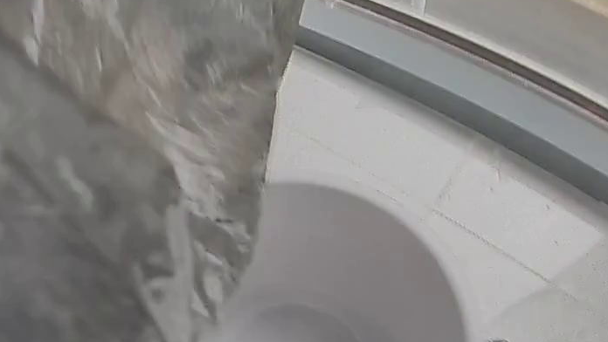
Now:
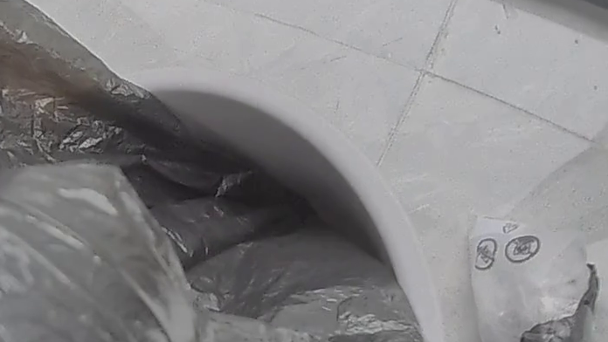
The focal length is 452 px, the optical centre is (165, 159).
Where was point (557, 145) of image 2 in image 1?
[523, 280]
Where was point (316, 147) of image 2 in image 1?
[419, 244]
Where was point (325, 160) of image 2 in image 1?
[422, 253]
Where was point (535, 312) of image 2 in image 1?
out of view
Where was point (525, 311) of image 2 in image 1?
out of view
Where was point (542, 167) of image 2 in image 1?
[510, 295]
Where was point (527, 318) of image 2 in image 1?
out of view
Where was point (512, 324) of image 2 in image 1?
out of view
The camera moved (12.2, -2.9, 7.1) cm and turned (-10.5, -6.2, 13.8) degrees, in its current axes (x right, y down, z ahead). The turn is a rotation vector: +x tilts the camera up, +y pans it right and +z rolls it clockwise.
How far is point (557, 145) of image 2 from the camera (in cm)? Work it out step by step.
In image 1: (523, 280)
Lens distortion: too large to triangulate
Estimated depth ~ 28.5 cm
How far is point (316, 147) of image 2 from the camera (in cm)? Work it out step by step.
In image 1: (419, 244)
Lens distortion: too large to triangulate
Estimated depth ~ 15.3 cm
